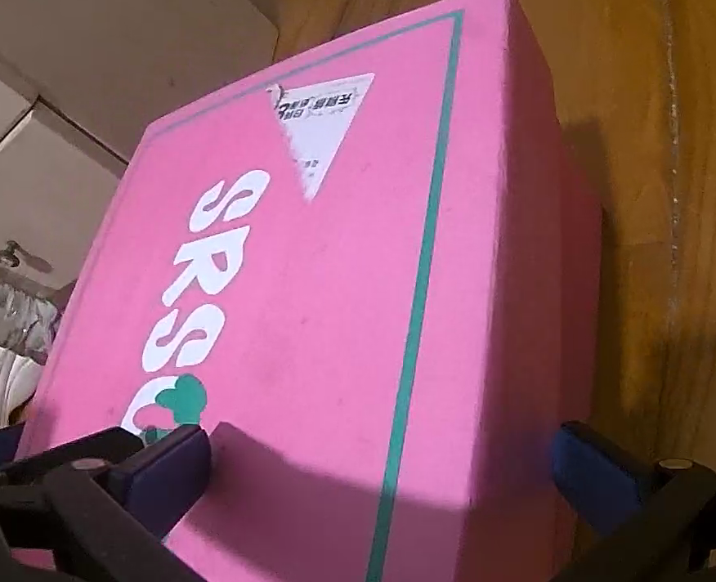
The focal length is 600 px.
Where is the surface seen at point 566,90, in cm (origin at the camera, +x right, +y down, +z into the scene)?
(13.6, -13.1, 36.5)

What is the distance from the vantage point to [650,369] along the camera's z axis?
25.6 centimetres

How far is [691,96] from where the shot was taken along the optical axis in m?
0.305

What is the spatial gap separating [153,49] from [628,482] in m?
0.522

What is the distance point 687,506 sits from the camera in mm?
74

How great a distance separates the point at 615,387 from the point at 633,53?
0.225m

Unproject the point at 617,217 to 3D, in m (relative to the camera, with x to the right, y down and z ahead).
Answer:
(0.139, -0.040, 0.302)

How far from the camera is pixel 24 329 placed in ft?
1.717

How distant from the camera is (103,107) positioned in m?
0.427

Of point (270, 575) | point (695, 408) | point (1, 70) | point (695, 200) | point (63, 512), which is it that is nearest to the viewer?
point (63, 512)

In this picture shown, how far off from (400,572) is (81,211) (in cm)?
44.1

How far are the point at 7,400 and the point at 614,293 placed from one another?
0.651m

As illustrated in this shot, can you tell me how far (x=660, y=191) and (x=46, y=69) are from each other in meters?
0.418

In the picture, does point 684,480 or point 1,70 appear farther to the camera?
point 1,70

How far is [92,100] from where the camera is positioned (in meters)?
0.421

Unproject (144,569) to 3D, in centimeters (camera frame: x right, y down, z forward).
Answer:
(-2.5, 3.2, 6.1)

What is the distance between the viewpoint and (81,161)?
0.409m

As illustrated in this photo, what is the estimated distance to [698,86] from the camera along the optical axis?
0.304m

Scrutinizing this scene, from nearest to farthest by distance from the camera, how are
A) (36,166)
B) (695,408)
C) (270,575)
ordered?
(270,575) < (695,408) < (36,166)

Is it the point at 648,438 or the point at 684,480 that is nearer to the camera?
the point at 684,480

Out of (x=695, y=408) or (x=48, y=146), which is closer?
(x=695, y=408)

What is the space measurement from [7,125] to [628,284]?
415mm

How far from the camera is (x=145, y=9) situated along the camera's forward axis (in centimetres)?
49.2
